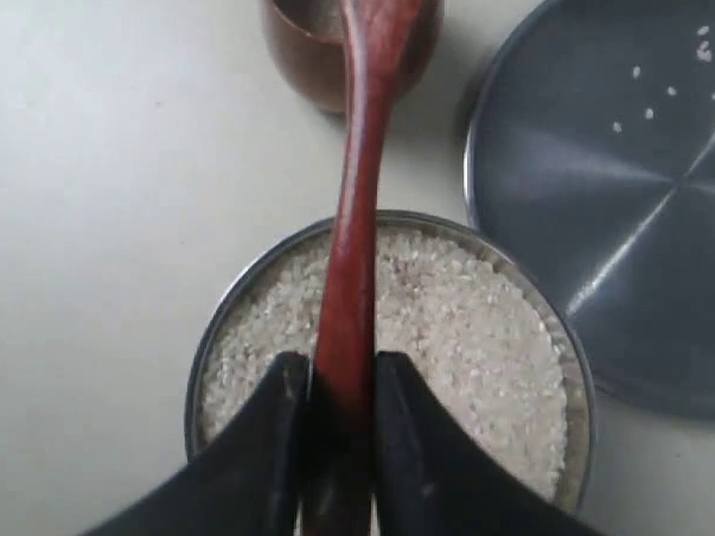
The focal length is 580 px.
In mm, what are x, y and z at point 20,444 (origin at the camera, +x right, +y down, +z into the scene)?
(-149, 78, 263)

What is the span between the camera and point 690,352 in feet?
0.85

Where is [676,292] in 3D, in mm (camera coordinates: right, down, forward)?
(140, 10, 263)

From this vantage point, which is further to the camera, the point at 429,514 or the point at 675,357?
the point at 675,357

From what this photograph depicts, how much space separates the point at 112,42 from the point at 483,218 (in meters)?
0.19

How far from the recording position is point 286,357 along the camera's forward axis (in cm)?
11.3

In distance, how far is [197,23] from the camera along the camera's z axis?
27.4cm

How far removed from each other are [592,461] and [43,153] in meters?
0.26

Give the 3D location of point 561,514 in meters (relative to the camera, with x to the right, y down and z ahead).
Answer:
(0.023, 0.028, 0.069)

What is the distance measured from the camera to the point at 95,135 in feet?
0.89

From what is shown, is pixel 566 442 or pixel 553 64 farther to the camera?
pixel 553 64

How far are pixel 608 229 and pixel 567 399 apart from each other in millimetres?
93

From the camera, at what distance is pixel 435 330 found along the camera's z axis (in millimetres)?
224

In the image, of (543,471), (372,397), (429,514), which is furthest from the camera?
(543,471)

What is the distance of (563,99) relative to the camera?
10.50 inches

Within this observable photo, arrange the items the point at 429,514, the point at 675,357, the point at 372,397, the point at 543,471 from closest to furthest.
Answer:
the point at 429,514
the point at 372,397
the point at 543,471
the point at 675,357

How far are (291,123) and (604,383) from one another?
0.582 feet

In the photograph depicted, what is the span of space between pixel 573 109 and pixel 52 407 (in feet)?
0.89

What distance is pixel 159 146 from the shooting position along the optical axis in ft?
0.89

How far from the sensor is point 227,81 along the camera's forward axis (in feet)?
0.89

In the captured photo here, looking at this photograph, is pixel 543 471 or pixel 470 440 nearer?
pixel 470 440

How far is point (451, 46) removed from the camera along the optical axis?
275 mm

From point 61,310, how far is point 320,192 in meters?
0.13
